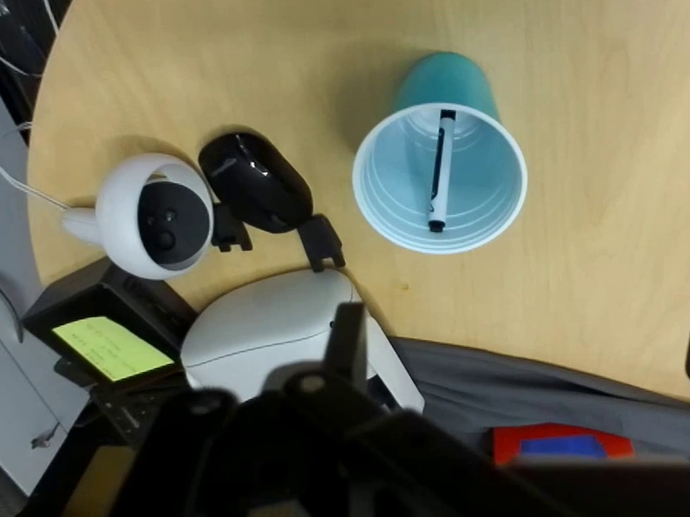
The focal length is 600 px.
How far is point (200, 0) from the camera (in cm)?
39.2
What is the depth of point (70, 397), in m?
1.366
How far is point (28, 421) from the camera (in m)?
1.242
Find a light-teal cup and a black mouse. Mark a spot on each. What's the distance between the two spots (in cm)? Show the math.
Light-teal cup: at (446, 83), depth: about 35.1 cm
Black mouse: at (257, 184), depth: about 43.9 cm
Gap in the image plane: about 14.2 cm
Depth gap = 43.9 - 35.1 = 8.8 cm
Distance = sqrt(gap in the image plane^2 + depth gap^2) = sqrt(14.2^2 + 8.8^2) = 16.7 cm
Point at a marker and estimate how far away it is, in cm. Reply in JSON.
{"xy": [443, 159], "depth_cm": 37.9}
